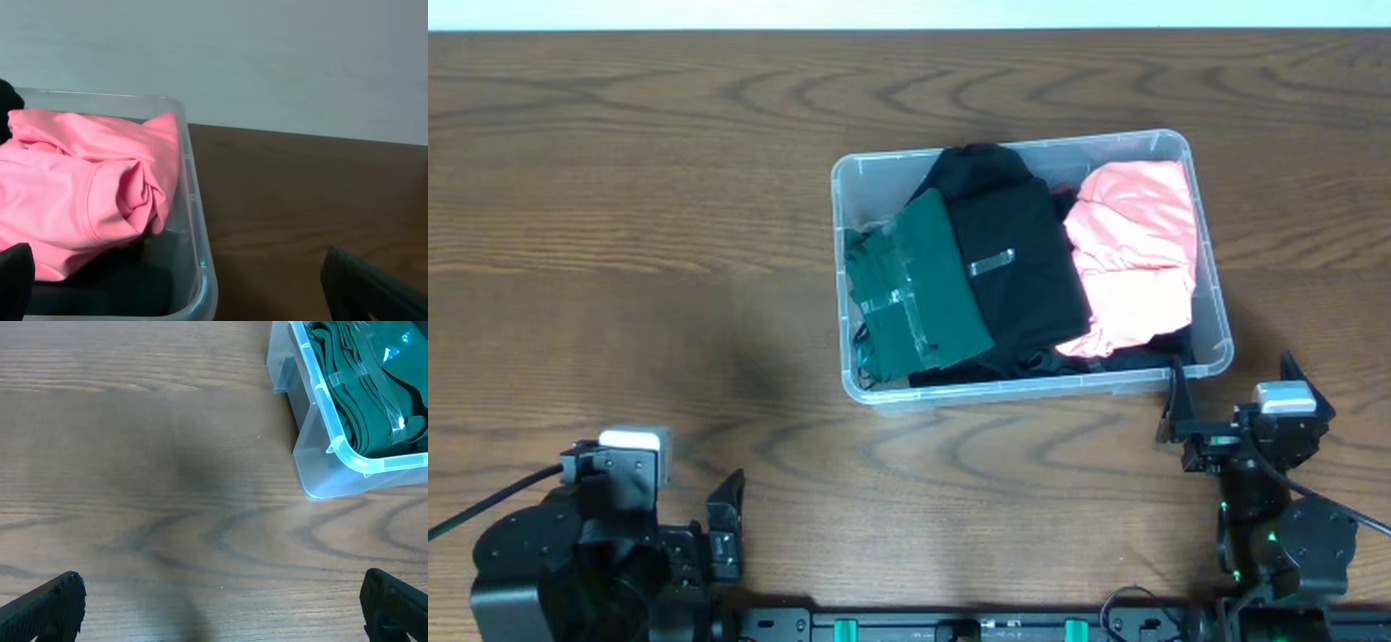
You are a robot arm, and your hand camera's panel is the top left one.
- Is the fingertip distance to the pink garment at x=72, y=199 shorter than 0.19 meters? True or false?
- true
